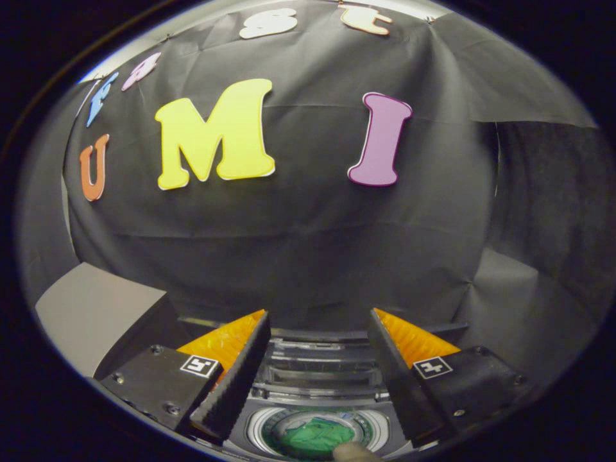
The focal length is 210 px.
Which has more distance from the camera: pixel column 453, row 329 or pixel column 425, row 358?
pixel column 453, row 329
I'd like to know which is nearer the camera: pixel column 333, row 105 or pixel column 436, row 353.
pixel column 436, row 353
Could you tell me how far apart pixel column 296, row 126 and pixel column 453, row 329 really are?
roughly 534 mm
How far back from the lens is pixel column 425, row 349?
roughly 77 mm
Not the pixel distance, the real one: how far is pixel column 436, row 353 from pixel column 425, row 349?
roughly 7 mm
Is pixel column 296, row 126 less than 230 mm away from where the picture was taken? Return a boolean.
false
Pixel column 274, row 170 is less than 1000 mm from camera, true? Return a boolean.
true
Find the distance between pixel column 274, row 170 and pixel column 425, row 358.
roughly 497 mm
